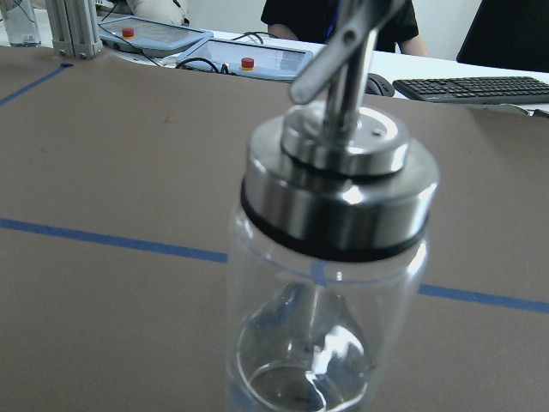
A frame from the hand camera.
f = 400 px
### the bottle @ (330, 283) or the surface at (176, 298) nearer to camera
bottle @ (330, 283)

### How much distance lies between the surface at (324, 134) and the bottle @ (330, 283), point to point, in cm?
4.5

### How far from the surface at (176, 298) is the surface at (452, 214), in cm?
26.6

